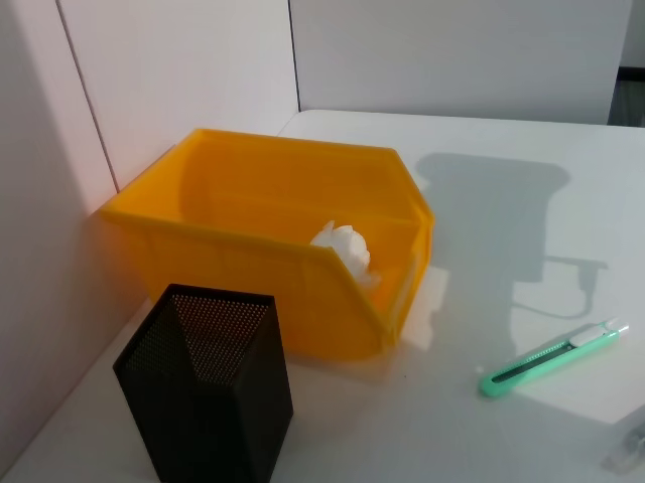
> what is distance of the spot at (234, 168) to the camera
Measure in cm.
The camera is 53.0cm from the spot at (234, 168).
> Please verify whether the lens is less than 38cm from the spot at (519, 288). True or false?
False
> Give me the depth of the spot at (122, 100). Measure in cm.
Looks like 47.8cm.
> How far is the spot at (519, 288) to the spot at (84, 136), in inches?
My estimate is 14.2in.
